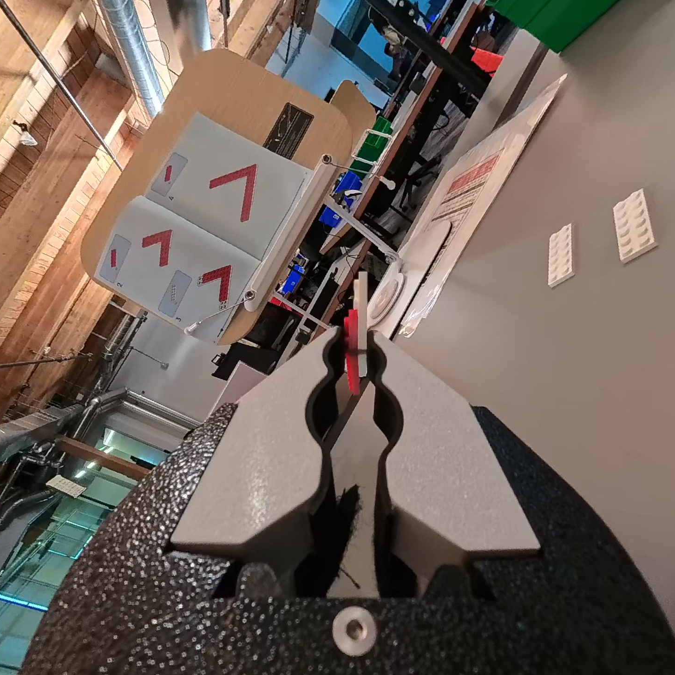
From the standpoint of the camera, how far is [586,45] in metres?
0.401

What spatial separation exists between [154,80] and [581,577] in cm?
452.8

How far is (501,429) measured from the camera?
0.085 meters

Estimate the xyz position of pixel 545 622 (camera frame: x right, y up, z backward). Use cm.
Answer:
(3.0, -4.1, -4.9)

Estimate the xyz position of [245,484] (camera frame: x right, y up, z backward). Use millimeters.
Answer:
(-18, -30, -72)

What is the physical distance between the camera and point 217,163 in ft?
1.623

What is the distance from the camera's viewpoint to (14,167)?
148.17 inches

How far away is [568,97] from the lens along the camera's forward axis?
37.4cm

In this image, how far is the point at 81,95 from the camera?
4088 millimetres

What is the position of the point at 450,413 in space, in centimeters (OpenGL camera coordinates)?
(2.9, -2.0, -9.1)

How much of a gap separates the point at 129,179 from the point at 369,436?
1.417 feet

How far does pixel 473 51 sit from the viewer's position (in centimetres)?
206.0

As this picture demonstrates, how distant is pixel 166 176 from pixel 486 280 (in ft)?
1.329

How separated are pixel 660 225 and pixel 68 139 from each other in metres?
5.131

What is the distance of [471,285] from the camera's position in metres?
0.341

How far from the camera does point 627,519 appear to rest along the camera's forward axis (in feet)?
0.422

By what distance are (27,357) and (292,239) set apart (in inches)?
238.44
